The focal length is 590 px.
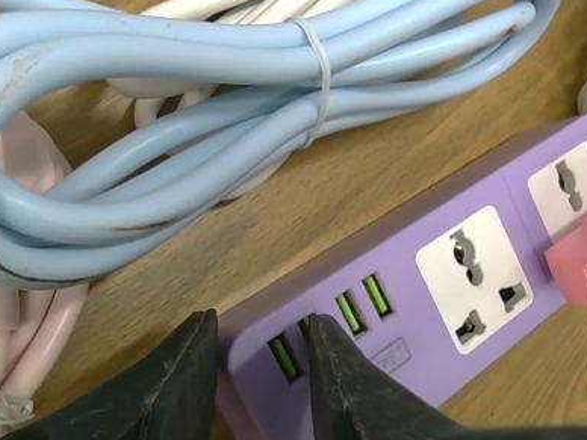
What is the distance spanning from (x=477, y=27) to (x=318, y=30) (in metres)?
0.044

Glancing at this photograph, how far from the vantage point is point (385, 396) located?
8.9cm

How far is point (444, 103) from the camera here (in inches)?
8.62

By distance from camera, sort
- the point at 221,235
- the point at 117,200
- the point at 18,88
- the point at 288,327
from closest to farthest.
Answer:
the point at 18,88 → the point at 117,200 → the point at 288,327 → the point at 221,235

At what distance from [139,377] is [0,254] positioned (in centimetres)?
3.0

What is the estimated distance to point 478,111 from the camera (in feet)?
0.742

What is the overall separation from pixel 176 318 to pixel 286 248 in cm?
4.0

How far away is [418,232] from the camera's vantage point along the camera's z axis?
0.542ft

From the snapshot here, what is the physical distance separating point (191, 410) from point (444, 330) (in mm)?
85

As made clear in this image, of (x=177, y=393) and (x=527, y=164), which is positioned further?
(x=527, y=164)

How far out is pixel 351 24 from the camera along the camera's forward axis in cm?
13.8

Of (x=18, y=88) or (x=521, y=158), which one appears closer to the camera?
(x=18, y=88)

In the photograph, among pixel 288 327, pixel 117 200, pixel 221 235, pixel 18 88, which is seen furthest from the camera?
pixel 221 235

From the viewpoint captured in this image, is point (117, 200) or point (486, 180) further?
point (486, 180)

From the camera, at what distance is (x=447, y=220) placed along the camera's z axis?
17.0 centimetres

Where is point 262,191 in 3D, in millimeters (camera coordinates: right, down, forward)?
(-10, -9, 182)

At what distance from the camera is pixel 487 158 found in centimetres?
20.7

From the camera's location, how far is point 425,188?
0.690 feet

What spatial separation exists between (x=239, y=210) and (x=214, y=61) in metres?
0.070

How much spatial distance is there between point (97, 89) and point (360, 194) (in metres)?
0.088

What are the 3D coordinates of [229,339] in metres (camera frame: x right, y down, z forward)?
(-0.016, 0.029, 0.142)

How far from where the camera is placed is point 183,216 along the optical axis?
11.2 centimetres

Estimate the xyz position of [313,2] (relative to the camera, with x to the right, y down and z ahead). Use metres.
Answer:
(0.005, -0.059, 0.164)
